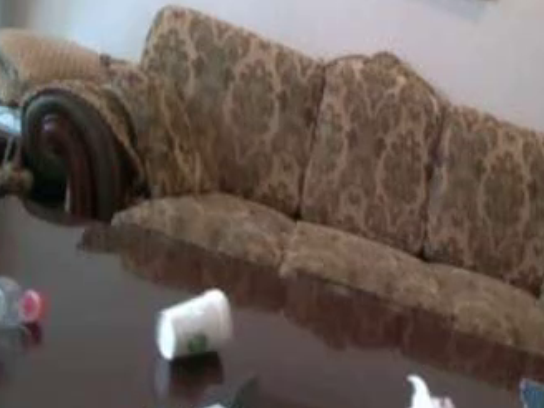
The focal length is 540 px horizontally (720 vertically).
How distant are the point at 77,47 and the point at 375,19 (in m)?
1.306

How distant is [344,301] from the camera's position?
1309 millimetres

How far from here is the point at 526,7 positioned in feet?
7.963

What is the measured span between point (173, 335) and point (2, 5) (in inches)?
91.12

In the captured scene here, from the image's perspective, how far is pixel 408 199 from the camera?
225.0 centimetres

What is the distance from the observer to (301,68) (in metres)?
2.320

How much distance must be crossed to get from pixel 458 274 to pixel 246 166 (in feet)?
3.057

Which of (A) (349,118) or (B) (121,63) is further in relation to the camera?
(A) (349,118)

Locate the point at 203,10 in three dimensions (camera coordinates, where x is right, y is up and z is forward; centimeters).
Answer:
(-30.9, 67.9, 260.9)

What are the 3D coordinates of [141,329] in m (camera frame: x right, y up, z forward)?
(-0.210, -0.155, 0.933)

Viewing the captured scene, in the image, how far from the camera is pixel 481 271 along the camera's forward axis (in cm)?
218.3

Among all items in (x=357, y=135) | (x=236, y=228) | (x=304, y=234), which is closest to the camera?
(x=236, y=228)

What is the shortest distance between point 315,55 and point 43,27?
4.160 ft

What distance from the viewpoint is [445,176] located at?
7.344 ft

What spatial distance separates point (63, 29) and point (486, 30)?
6.535 feet

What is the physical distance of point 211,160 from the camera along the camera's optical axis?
228.5cm

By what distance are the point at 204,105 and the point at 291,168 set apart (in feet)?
1.327

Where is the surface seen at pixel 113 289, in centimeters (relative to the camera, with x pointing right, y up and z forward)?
(-28.7, -11.9, 105.3)

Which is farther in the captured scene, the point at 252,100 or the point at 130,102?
the point at 252,100

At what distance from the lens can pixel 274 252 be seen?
177.8 cm

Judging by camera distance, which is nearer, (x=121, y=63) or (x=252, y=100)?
(x=121, y=63)

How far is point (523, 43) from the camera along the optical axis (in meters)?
2.446

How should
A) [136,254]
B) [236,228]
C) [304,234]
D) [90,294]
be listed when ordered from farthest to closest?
1. [304,234]
2. [236,228]
3. [136,254]
4. [90,294]
